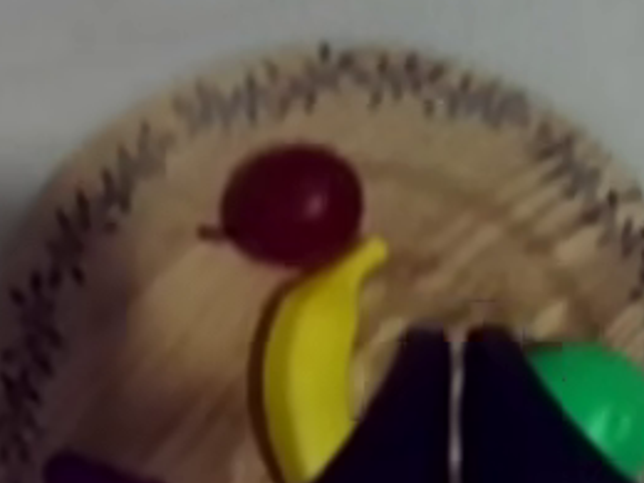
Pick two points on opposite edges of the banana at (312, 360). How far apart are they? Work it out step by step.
Physical size ≈ 3.4 cm
Edges: (266, 351), (351, 368)
Size in pixels = √((351 − 266)² + (368 − 351)²) = 87 px
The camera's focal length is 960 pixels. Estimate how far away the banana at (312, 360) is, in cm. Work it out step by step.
Distance = focal length × physical size / size in pixels = 960 × 3.4 / 87 = 37.5 cm
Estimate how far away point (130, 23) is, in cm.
40.0
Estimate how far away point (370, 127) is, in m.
0.412
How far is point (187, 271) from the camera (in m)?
0.384
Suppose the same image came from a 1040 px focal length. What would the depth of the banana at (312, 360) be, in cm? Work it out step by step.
Distance = focal length × physical size / size in pixels = 1040 × 3.4 / 87 = 40.6 cm
